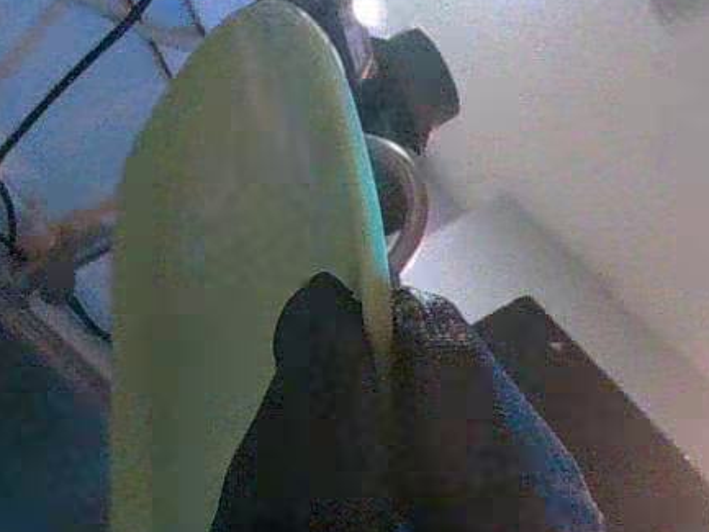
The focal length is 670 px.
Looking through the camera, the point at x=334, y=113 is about 10.5cm away.
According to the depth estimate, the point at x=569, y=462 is 6.6cm from the camera.
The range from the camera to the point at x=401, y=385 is 7.1cm.
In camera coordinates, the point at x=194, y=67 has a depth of 19.1cm.
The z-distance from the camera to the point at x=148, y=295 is 21.3cm.
